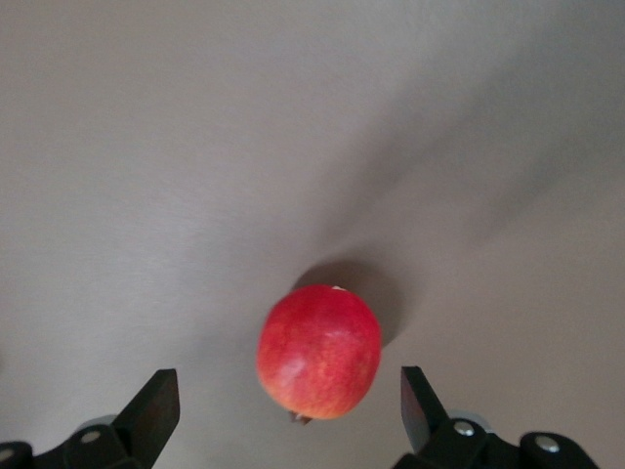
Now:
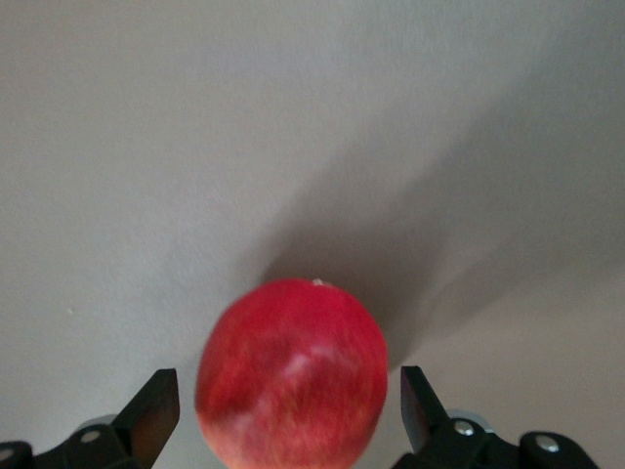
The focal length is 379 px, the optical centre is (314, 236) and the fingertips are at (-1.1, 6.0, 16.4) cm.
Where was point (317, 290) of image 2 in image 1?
[337, 294]
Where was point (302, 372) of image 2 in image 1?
[328, 346]
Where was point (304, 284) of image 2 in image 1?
[328, 289]
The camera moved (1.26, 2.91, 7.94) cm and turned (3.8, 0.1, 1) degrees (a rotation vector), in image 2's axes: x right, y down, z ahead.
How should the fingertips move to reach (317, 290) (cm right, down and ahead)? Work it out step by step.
Same point in image 1: (337, 294)
Lens distortion: small
Corrected for the turn = (337, 294) rotated by (-3.8, -0.1, -1) degrees = (338, 320)
Parallax in y = 320 − 290 = 30 px
Pixels from centre = 320 − 236 = 84 px
Depth = (focal length × move down − pixels from centre × move ahead) ÷ parallax = (379 × 2.91 − 84 × 7.94) ÷ 30 = (1102.89 − 666.96) ÷ 30 = 435.93 ÷ 30 = 14.5 cm
Right of the camera = (x − centre x) × depth ÷ focal length = (317 − 314) × 14.5 ÷ 379 = 0.1 cm
Down from the camera = (y − centre y) × depth ÷ focal length = (290 − 236) × 14.5 ÷ 379 = 2.1 cm
Offset = (right, down, depth) − fingertips = (0.1, 2.1, 14.5) − (-1.1, 6.0, 16.4) = (1.2, -3.9, -1.9) cm
Between the fingers? no
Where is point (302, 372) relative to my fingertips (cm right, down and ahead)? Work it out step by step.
Same point in image 1: (328, 346)
Lens distortion: small
Corrected for the turn = (328, 346) rotated by (-3.8, -0.1, -1) degrees = (330, 374)
Parallax in x = 330 − 302 = 28 px
Pixels from centre = 330 − 314 = 16 px
Depth = (focal length × move right − pixels from centre × move ahead) ÷ parallax = (379 × 1.26 − 16 × 7.94) ÷ 28 = (477.54 − 127.04) ÷ 28 = 350.5 ÷ 28 = 12.5 cm
Right of the camera = (x − centre x) × depth ÷ focal length = (302 − 314) × 12.5 ÷ 379 = -0.4 cm
Down from the camera = (y − centre y) × depth ÷ focal length = (372 − 236) × 12.5 ÷ 379 = 4.5 cm
Offset = (right, down, depth) − fingertips = (-0.4, 4.5, 12.5) − (-1.1, 6.0, 16.4) = (0.7, -1.5, -3.9) cm
Between the fingers? no
